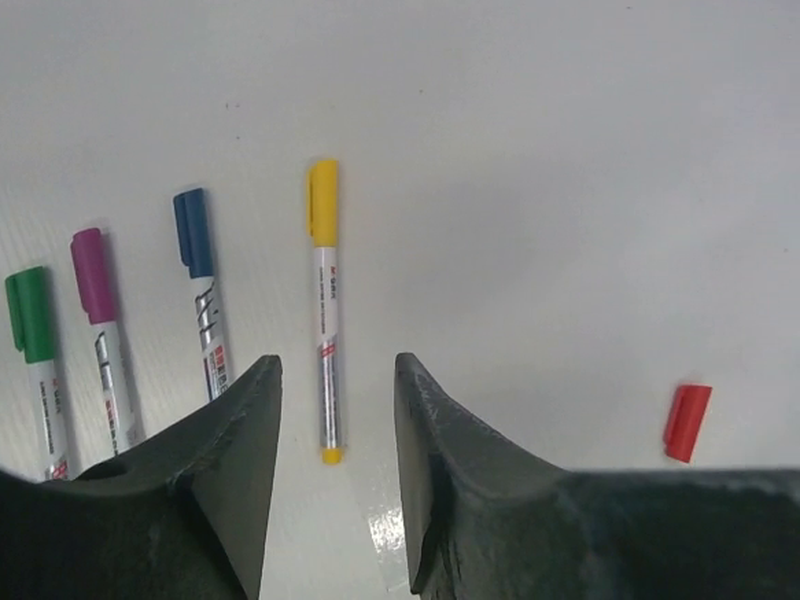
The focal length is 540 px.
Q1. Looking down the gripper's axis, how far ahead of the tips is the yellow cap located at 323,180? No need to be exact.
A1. Along the gripper's pointing direction, the yellow cap located at 323,180 lies ahead of the fingertips by 5 inches.

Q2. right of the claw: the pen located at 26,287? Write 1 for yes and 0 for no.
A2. 0

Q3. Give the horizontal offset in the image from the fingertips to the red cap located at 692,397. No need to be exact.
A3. The off-center distance of the red cap located at 692,397 from the gripper centerline is 7 inches right.

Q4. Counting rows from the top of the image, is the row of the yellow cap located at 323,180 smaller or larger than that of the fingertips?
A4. The row number is smaller for the yellow cap located at 323,180.

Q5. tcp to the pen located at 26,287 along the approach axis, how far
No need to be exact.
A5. In the pointing direction, the distance still to close between the jaws and the pen located at 26,287 is 3 inches.

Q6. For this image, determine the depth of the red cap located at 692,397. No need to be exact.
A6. From where the picture was taken, the red cap located at 692,397 is about 11 inches away.

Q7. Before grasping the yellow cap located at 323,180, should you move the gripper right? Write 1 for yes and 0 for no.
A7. 0

